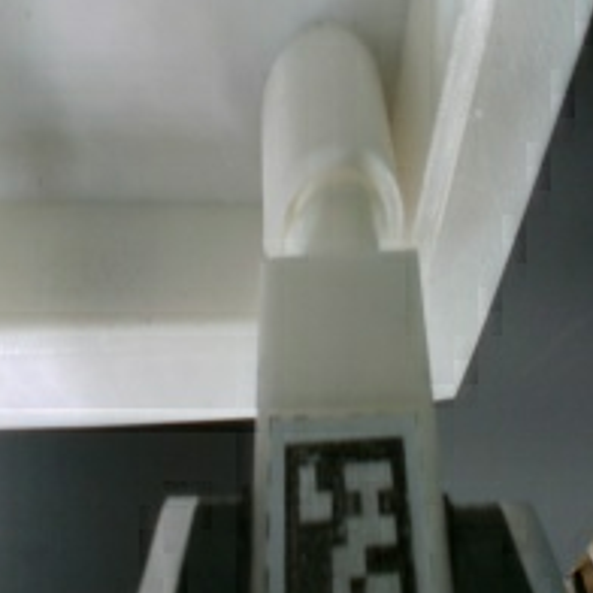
Tell me how far it is between the point at (443,116) and the point at (122,71). Answer in m. No need to be exact. Leave out the unit.
0.08
Straight-line distance, the point at (361,119) to the point at (4,394)? Answer in m. No need to be exact. Leave out the unit.
0.10
Ranking the point at (4,222) and the point at (567,222) by distance from the camera, which comes out farther?
point at (567,222)
Give me the range from the camera to the point at (4,394). Answer in m. No need to be exact. Leave out the unit.
0.13
Give me the depth of the point at (443,116). Answer in m. No need to be exact. Leave out the unit.
0.10
Depth of the point at (122,71) from the viewer? Answer in m. No need to be exact. Leave out the unit.
0.12
Tell me the distance from the viewpoint to the point at (361,119). Answer in m. No need to be exact. Leave out the unit.
0.11
Along the viewing direction, how far away is the point at (186,388)? Answer in m. No need to be exact. Leave out the unit.
0.14
